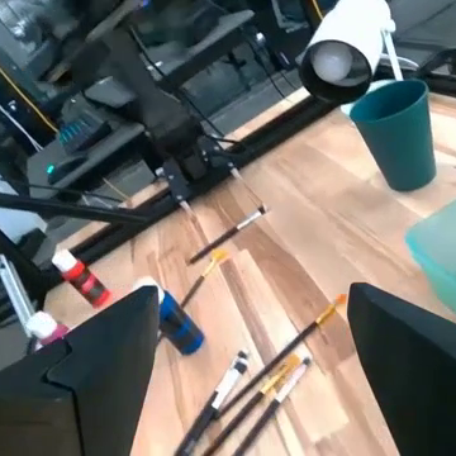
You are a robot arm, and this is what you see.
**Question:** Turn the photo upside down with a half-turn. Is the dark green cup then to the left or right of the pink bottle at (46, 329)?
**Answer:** left

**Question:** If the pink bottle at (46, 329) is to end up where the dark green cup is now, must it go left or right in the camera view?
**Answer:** right

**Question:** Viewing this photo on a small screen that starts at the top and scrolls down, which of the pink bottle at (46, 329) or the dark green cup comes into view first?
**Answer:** the dark green cup

